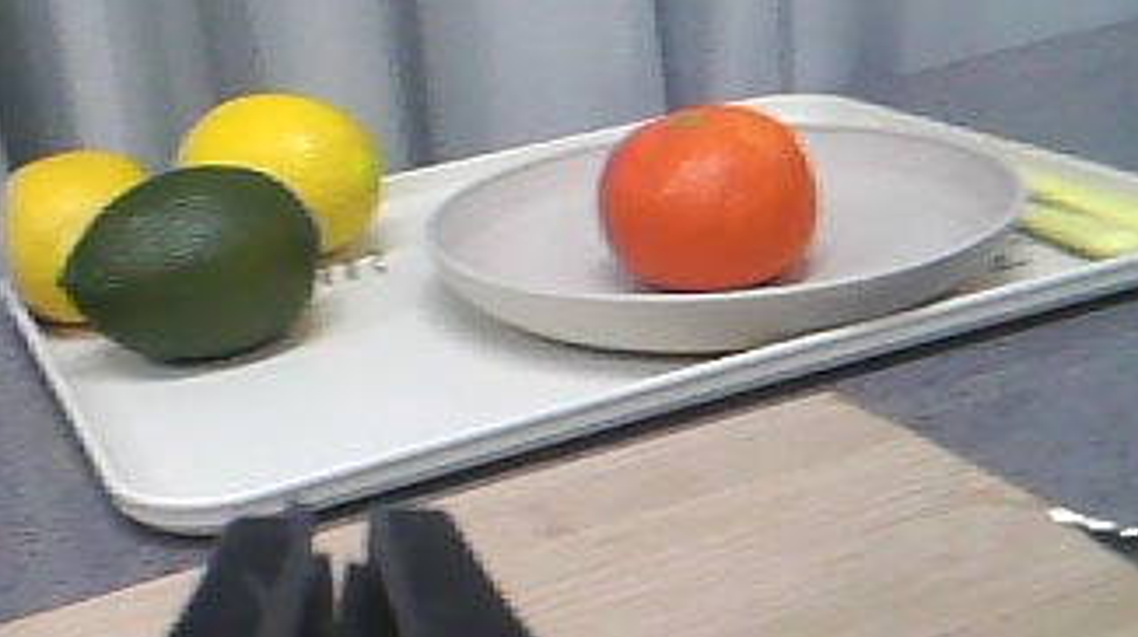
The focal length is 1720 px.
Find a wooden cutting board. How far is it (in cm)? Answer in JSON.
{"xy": [835, 624], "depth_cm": 35.3}
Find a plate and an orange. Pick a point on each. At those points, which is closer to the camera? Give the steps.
Plate: pixel (912, 204), depth: about 61.5 cm
Orange: pixel (709, 187), depth: about 53.7 cm
Depths: 53.7 < 61.5
Closer: orange
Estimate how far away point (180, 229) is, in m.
0.544
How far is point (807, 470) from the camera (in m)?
0.421
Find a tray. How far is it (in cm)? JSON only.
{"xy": [390, 390], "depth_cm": 53.3}
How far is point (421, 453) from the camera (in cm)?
46.3
